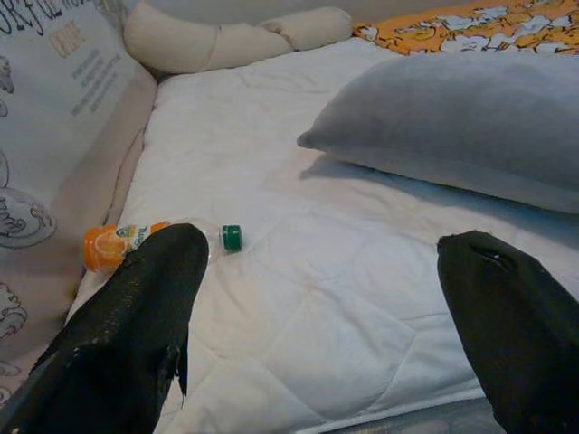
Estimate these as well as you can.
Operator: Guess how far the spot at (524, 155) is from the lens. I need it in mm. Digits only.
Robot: 375
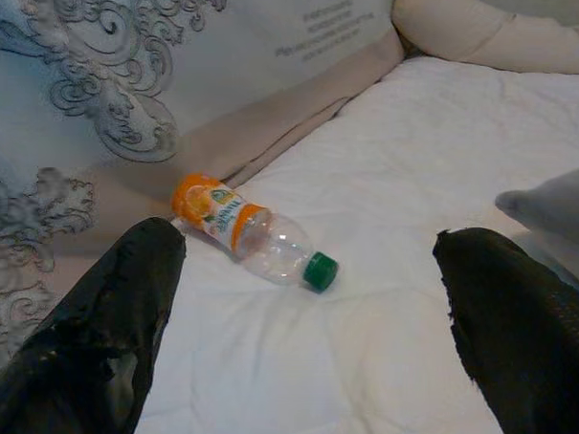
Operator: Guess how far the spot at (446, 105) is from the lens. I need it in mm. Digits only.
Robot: 737
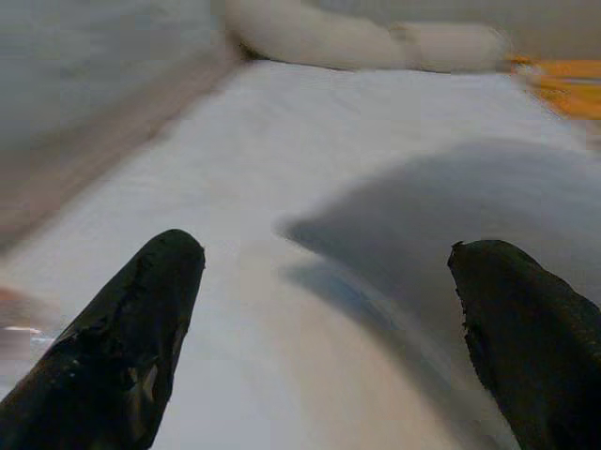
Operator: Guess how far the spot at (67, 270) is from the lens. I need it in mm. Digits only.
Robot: 363
